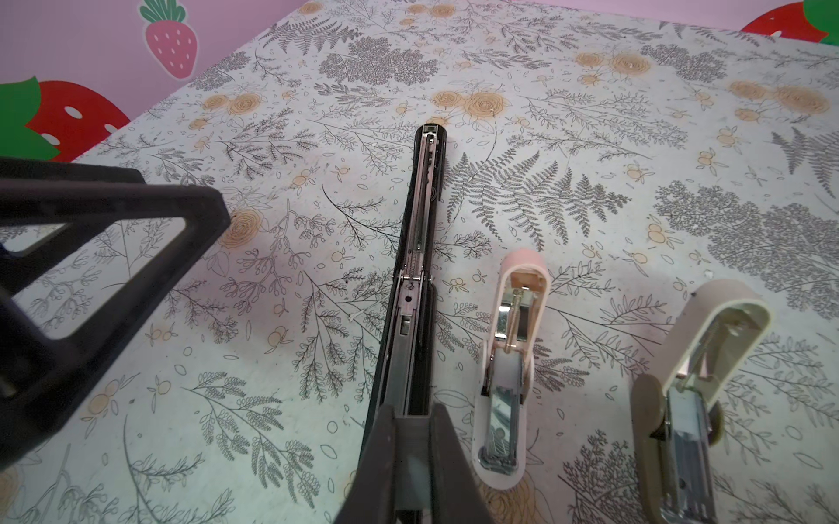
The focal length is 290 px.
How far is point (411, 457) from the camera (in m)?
0.081
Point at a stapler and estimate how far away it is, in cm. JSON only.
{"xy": [505, 375], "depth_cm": 16.0}
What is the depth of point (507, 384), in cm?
15.8
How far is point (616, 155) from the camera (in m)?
0.260
